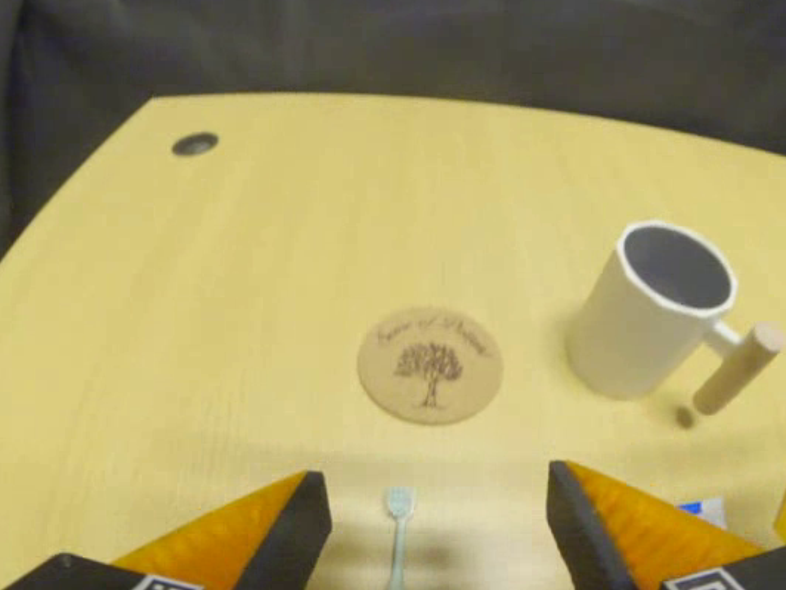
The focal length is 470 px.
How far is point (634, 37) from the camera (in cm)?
59.7
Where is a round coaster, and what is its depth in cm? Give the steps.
Location: (427, 352)
Endpoints: (358, 365), (501, 365)
Apparent size = 501 - 358 = 143 px
True size ≈ 9.4 cm
Distance = focal length · true size / apparent size = 470 · 9.4 / 143 = 30.9 cm
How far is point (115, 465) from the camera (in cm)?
21.5
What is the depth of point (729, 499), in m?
0.236
